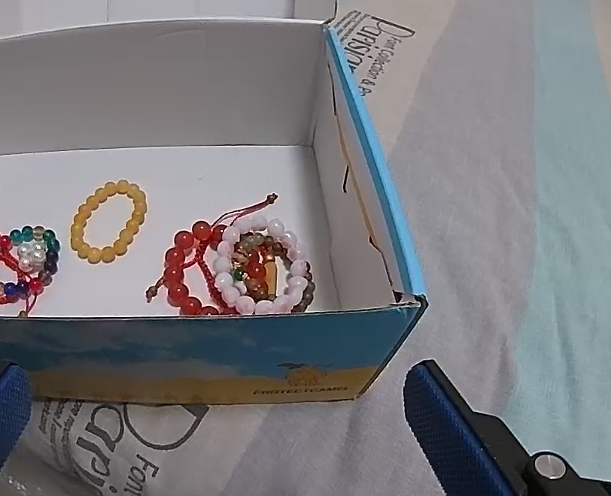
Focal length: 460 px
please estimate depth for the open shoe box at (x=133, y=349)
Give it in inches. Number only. 7.3
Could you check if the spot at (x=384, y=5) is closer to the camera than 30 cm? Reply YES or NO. NO
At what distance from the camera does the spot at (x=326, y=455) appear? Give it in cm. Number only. 25.3
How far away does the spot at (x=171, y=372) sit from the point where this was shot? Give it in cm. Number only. 21.0
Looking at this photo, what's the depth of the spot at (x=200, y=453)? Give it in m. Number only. 0.248
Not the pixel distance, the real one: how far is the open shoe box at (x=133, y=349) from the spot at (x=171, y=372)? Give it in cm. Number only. 3.1
